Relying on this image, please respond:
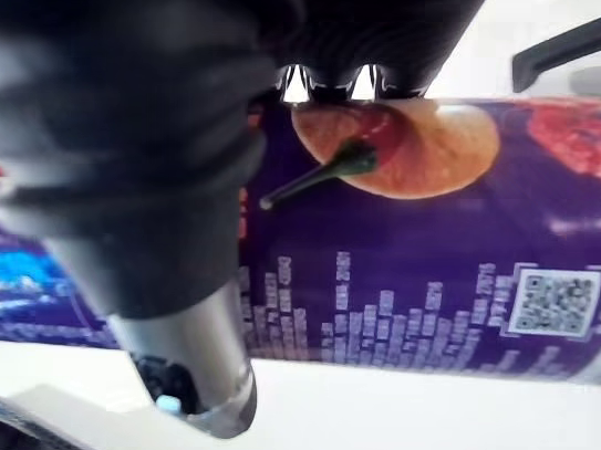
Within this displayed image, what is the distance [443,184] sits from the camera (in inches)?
3.08

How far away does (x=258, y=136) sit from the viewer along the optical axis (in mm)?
63

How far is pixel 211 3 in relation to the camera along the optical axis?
0.043 m

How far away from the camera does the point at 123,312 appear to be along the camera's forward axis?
61 millimetres

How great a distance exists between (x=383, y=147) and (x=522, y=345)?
5.8 cm

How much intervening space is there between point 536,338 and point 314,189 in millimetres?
63

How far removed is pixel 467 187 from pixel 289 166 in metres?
0.040

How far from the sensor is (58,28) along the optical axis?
3.6cm

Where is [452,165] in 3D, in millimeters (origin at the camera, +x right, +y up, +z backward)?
(34, 13, -79)

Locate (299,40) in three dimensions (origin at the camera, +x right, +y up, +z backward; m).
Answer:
(0.000, 0.038, -0.070)

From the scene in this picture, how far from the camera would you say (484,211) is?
7.8 centimetres

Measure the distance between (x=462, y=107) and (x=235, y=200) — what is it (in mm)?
62

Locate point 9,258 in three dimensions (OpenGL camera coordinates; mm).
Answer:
(-72, -8, -77)

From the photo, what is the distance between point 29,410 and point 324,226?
54.8 centimetres

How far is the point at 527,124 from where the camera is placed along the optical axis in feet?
0.272

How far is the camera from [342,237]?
0.077 meters

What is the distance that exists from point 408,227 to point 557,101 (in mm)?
53

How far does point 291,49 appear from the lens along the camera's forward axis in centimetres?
7.2
